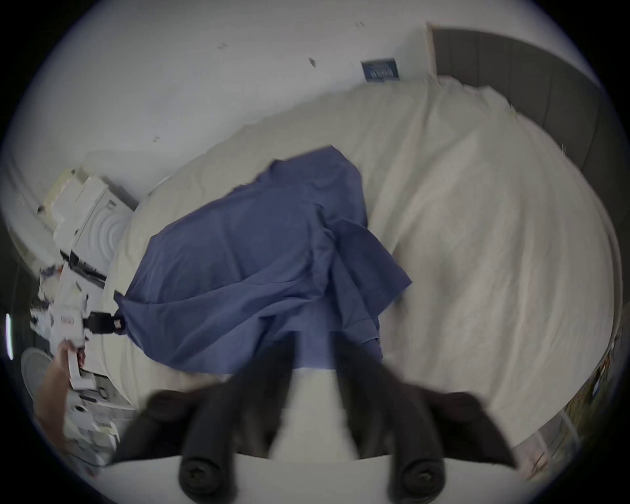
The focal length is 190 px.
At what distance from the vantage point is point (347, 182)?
26.0 cm

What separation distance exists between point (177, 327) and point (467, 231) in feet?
1.436

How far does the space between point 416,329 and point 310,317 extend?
4.31 inches

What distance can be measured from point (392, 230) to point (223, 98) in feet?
3.360

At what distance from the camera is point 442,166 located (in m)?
0.219

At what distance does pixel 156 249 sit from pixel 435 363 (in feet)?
2.124

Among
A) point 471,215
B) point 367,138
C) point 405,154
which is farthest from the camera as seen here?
point 367,138

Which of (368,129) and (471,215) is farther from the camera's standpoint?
(368,129)

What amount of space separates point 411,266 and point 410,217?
2.49 inches

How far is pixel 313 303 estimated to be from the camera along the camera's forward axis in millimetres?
193

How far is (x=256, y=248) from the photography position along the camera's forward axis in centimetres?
26.2

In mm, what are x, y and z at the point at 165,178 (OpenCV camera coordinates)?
(-1034, -515, 948)

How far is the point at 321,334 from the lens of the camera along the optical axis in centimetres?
17.4

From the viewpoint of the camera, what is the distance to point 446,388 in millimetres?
118

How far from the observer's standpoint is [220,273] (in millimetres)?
260

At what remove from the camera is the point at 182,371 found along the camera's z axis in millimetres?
211

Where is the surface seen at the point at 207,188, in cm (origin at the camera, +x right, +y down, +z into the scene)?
(-31.0, -18.4, 46.0)

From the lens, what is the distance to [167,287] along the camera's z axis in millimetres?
305

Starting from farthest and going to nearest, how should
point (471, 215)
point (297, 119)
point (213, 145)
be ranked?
point (213, 145), point (297, 119), point (471, 215)

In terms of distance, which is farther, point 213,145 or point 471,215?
point 213,145

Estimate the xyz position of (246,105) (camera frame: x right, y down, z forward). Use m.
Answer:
(-0.342, -0.734, 0.704)

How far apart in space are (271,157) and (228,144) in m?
0.408

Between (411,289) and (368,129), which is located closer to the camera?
(411,289)
